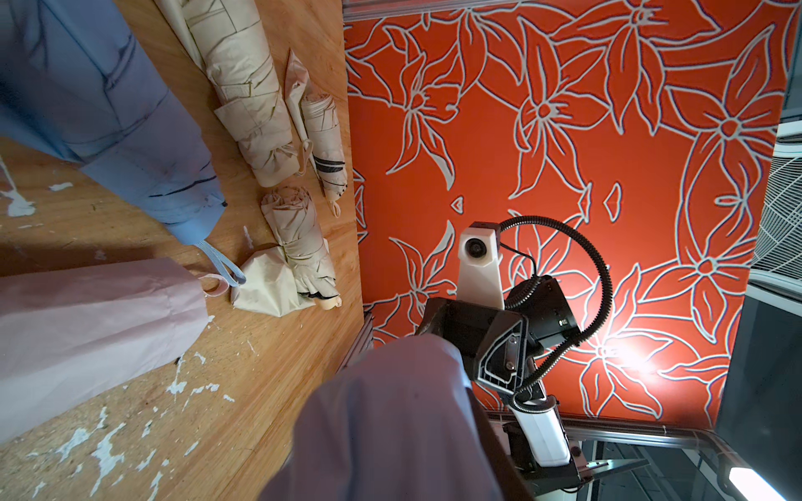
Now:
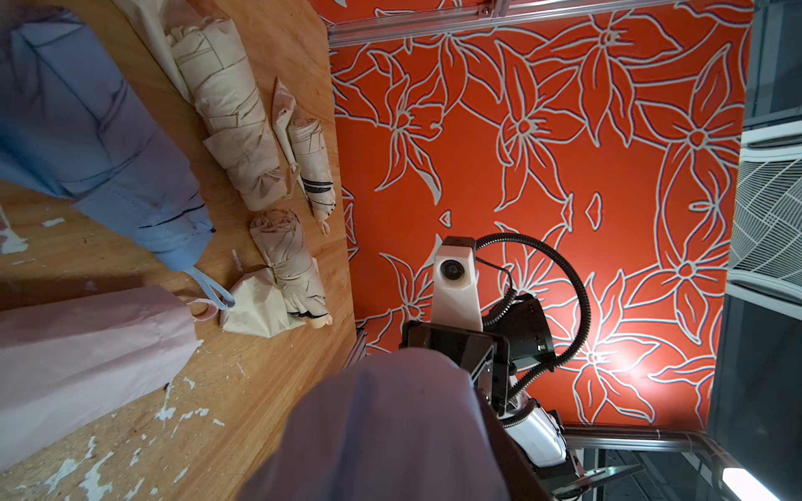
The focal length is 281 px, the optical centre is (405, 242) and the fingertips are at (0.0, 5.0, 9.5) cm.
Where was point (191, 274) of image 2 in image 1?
[202, 249]
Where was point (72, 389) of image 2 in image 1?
[82, 359]
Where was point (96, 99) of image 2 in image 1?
[102, 53]
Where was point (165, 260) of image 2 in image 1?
[175, 232]
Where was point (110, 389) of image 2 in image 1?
[121, 361]
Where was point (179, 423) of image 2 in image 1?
[190, 397]
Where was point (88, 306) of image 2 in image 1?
[98, 275]
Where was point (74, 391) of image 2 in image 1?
[84, 361]
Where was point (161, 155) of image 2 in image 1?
[171, 120]
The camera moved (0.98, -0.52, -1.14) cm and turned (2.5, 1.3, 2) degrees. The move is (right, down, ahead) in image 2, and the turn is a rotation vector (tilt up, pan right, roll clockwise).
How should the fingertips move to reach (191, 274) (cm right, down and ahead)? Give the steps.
Match in image 1: (202, 249)
Lens distortion: small
With the camera's turn undone = (202, 249) rotated by (-2.5, -1.3, -2) degrees = (192, 269)
Disparity in y = 269 - 274 = -5 px, too small to triangulate
Estimated depth ~ 25.5 cm
Right of the camera = (x - centre x) * depth / focal length = (191 - 405) * 25.5 / 281 = -19.4 cm
Down from the camera = (y - centre y) * depth / focal length = (274 - 242) * 25.5 / 281 = 2.9 cm
From the fingertips = (right, down, depth) - fingertips = (-19.4, 2.9, 25.5) - (0.0, 5.0, 9.5) = (-19.4, -2.1, 16.0) cm
Between the fingers? no
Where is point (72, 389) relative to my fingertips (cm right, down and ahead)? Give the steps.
Match in image 1: (82, 359)
Lens distortion: small
With the camera's turn undone = (82, 359) rotated by (-2.5, -1.3, -2) degrees = (65, 389)
Disparity in x = 65 - 72 = -7 px, too small to triangulate
Estimated depth ~ 14.6 cm
Right of the camera ~ -17.3 cm
Down from the camera ~ 7.2 cm
From the fingertips = (right, down, depth) - fingertips = (-17.3, 7.2, 14.6) - (0.0, 5.0, 9.5) = (-17.3, 2.2, 5.1) cm
Between the fingers? no
